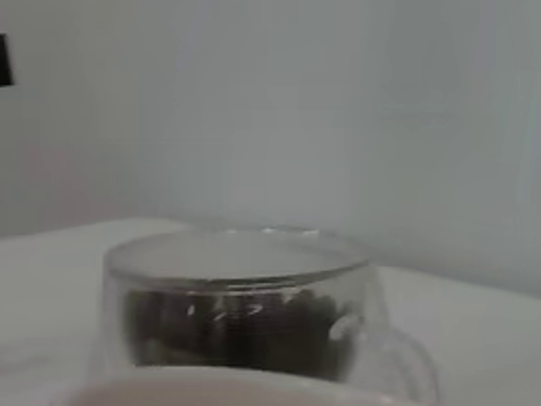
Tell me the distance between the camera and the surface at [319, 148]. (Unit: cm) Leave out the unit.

70.9

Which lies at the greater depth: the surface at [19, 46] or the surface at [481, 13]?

surface at [19, 46]

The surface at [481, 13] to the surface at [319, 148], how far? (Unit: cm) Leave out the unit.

13.9

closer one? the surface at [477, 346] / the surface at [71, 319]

surface at [477, 346]

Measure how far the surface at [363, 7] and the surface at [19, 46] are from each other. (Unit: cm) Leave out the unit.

32.3

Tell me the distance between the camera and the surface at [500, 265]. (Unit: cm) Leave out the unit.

63.5

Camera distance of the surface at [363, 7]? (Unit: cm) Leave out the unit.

66.6

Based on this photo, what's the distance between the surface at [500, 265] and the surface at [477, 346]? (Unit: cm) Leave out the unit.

9.5

